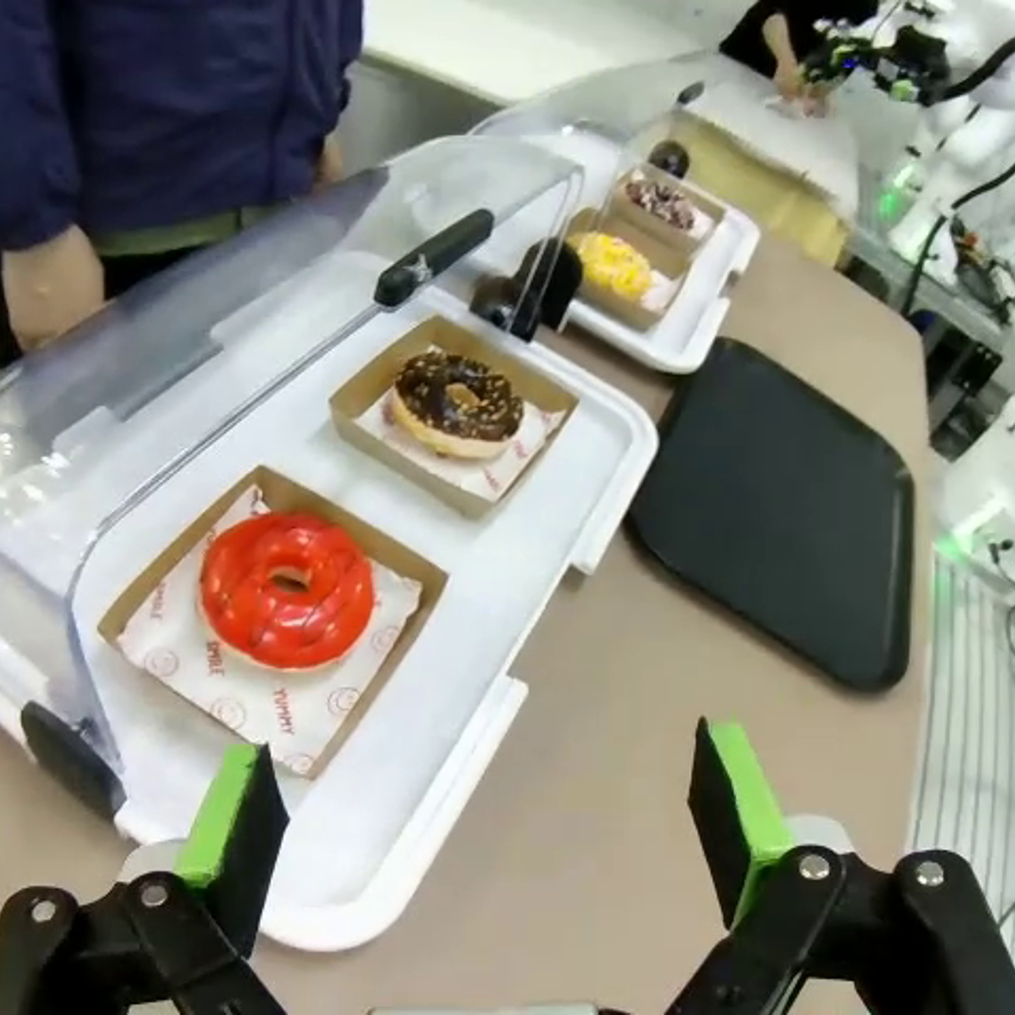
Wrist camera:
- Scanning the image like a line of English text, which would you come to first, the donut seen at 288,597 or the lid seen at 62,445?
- The lid.
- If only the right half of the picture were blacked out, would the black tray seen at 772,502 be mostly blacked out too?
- Yes.
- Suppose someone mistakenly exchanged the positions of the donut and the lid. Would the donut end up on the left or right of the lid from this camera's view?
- Left.
